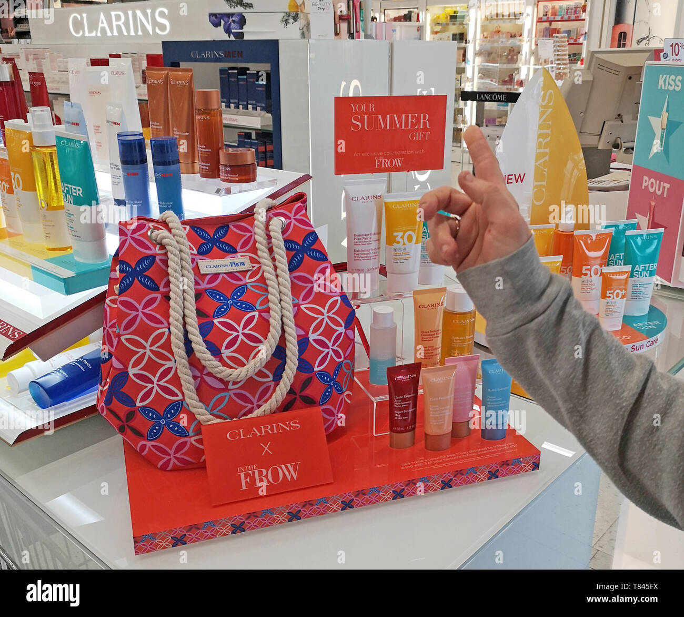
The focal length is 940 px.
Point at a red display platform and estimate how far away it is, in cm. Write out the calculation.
Pixel: (349, 488)
Endpoints: (130, 515), (534, 447)
Size in pixels = sqrt((534 - 130)**2 + (515 - 447)**2) = 410 px
Real size ~ 45.2 cm
Distance from the camera = focal length * real size / size in pixels = 940 * 45.2 / 410 = 103.6 cm
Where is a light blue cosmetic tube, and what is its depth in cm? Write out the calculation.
Pixel: (81, 198)
Endpoints: (67, 131), (93, 263)
Size in pixels = sqrt((93 - 67)**2 + (263 - 131)**2) = 135 px
Real size ~ 15.7 cm
Distance from the camera = focal length * real size / size in pixels = 940 * 15.7 / 135 = 109.3 cm
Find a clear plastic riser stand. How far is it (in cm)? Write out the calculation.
Pixel: (401, 346)
Endpoints: (373, 434), (385, 279)
Size in pixels = sqrt((385 - 373)**2 + (434 - 279)**2) = 155 px
Real size ~ 21.2 cm
Distance from the camera = focal length * real size / size in pixels = 940 * 21.2 / 155 = 128.6 cm
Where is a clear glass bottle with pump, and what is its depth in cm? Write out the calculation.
Pixel: (48, 179)
Endpoints: (38, 107), (57, 249)
Size in pixels = sqrt((57 - 38)**2 + (249 - 107)**2) = 143 px
Real size ~ 17.4 cm
Distance from the camera = focal length * real size / size in pixels = 940 * 17.4 / 143 = 114.4 cm
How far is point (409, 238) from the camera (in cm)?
122.5
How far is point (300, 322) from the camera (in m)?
1.06
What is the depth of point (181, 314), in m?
1.01
